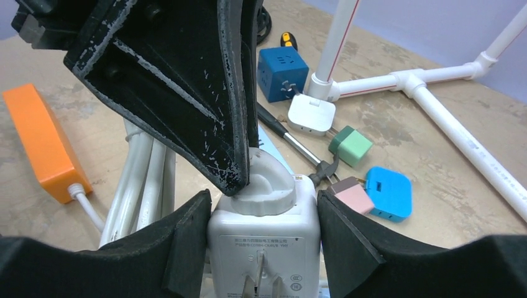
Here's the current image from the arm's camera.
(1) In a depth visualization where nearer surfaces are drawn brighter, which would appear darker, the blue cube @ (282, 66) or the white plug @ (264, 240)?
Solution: the blue cube
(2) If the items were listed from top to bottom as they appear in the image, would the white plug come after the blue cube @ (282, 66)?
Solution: yes
